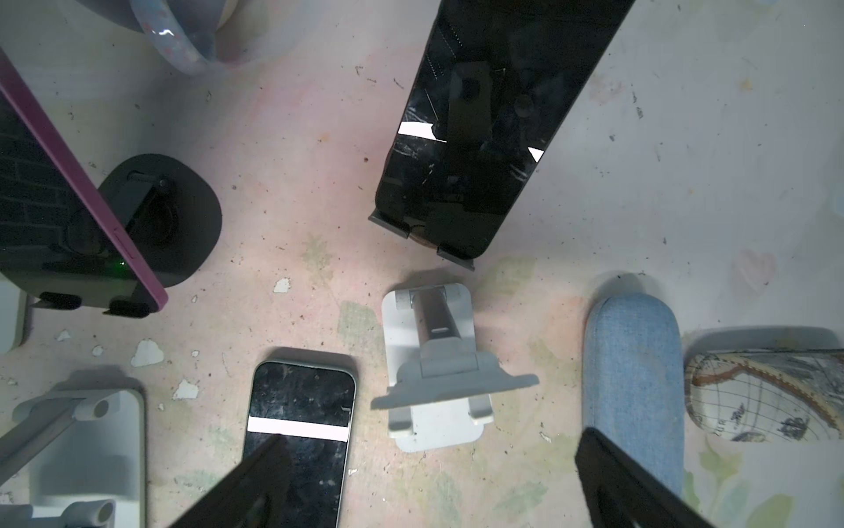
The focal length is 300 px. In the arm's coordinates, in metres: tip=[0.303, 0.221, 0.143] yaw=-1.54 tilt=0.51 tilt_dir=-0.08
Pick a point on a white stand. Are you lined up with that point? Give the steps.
White stand: pixel (443, 376)
Spot straight below the gripper: (415, 355)
Gap right in the picture: about 0.009 m
Gap up in the picture: about 0.013 m, after correcting for the viewing angle (in raw pixels, the point is below the landing spot)
Picture right, in the arm's axes = (cos(yaw), sin(yaw)) = (cos(-1.54), sin(-1.54)) = (0.031, -1.000)
Picture up, in the arm's axes = (-sin(yaw), cos(yaw)) = (1.000, 0.031)
Move = gap right * picture right + gap up * picture up = 0.009 * (0.031, -1.000) + 0.013 * (1.000, 0.031) = (0.013, -0.009) m
New position = tip + move = (0.303, 0.221) + (0.013, -0.009) = (0.316, 0.212) m
Length of the move = sqrt(0.013^2 + (-0.009)^2) = 0.016 m
Lined up (within 0.02 m)? 0.016 < 0.02, so yes
